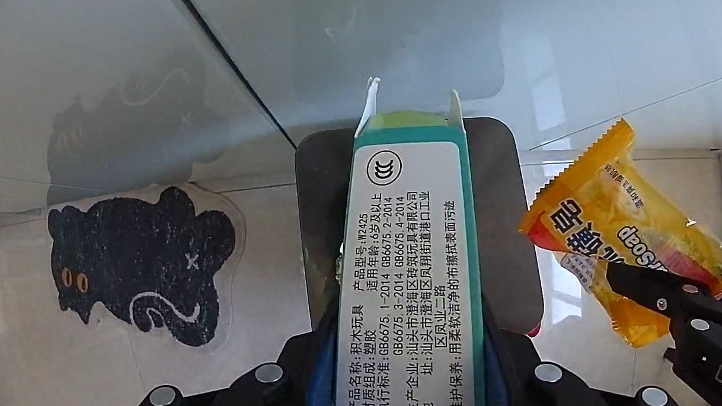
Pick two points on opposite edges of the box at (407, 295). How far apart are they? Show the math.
Physical size: about 3.9 cm
Endpoints: (339, 295), (480, 297)
Size in pixels = sqrt((480 - 339)^2 + (297 - 295)^2) = 141 px
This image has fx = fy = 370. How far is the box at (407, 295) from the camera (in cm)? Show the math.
Depth = focal length * physical size / size in pixels = 370 * 3.9 / 141 = 10.2 cm
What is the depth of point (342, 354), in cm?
8.9
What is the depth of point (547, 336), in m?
0.730
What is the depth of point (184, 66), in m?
0.158
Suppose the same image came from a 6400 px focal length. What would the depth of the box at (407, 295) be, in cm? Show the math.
Depth = focal length * physical size / size in pixels = 6400 * 3.9 / 141 = 177.0 cm
